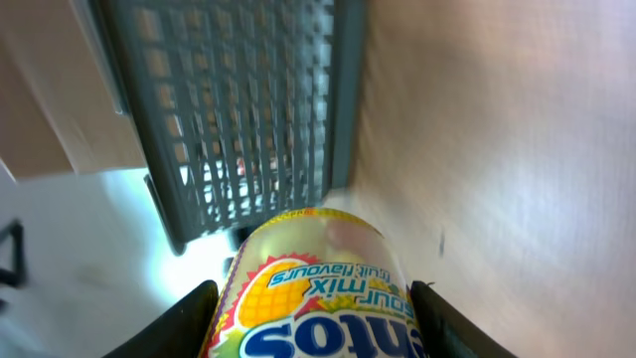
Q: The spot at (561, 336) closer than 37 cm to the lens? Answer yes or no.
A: Yes
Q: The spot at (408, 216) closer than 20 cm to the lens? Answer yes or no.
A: No
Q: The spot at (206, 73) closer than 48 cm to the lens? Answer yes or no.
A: Yes
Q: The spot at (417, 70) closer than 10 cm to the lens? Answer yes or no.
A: No
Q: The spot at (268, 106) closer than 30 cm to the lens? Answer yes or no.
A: No
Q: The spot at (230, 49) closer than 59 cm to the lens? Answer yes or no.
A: Yes
